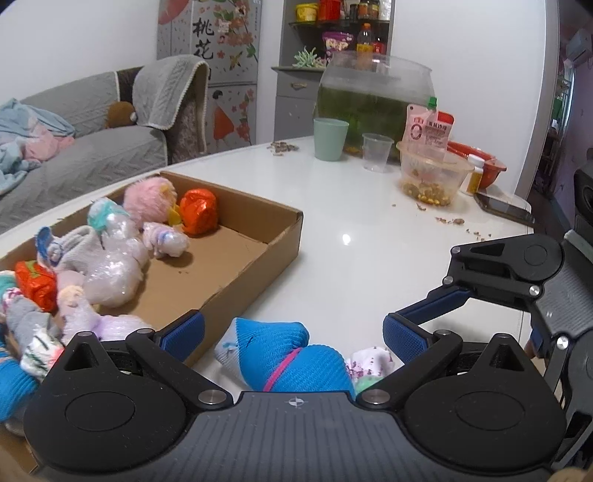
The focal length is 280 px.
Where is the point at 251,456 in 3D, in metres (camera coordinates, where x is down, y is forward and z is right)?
(0.036, 0.038, -0.008)

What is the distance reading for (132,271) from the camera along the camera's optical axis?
20.9cm

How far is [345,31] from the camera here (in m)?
1.121

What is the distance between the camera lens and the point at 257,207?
28.2 cm

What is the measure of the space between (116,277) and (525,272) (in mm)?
295

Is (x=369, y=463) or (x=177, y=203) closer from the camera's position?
(x=369, y=463)

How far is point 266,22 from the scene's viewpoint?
126.9 centimetres

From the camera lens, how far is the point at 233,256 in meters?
0.279

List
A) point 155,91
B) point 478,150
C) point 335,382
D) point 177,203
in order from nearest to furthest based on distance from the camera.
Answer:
point 335,382
point 177,203
point 478,150
point 155,91

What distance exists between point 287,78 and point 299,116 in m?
0.254

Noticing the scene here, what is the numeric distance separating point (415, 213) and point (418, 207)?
0.027 m

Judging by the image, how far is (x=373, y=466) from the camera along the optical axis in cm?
3.5

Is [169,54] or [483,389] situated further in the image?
[169,54]

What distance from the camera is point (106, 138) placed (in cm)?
100.3

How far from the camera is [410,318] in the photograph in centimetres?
17.6

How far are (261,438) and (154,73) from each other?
1432mm

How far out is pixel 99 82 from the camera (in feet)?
3.481

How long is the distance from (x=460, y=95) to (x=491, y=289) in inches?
47.00

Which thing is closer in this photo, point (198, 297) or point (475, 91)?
point (198, 297)

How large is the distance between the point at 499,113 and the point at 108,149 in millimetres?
1648

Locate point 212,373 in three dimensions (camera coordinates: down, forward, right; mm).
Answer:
(85, 174, -59)

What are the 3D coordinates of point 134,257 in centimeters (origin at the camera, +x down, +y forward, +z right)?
(0.6, 22.2, -14.7)

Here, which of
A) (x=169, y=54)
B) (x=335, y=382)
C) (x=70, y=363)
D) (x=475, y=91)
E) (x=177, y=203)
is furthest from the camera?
(x=169, y=54)
